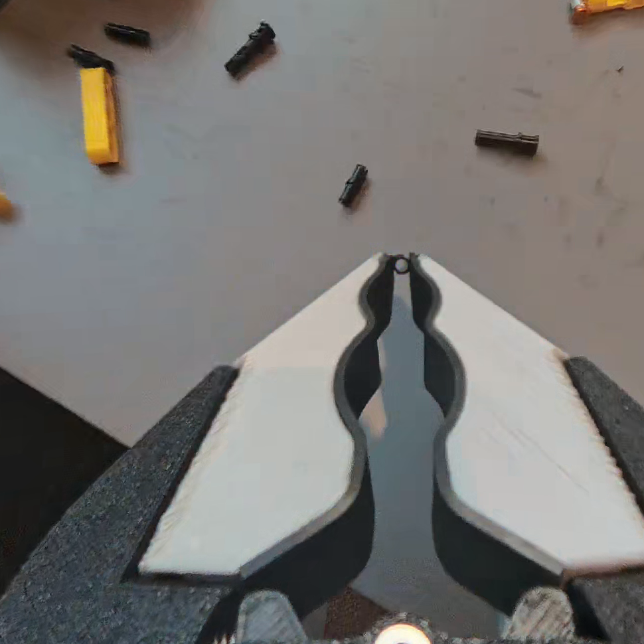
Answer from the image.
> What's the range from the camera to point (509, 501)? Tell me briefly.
6.9cm.
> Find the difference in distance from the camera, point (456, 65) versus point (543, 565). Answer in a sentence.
It's 15.1cm farther away.
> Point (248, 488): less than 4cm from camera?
nope
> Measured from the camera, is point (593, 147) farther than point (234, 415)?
yep
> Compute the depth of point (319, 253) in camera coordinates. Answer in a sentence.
That's 19.7cm.
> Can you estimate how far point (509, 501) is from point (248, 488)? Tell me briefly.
Straight line: 3.5cm.
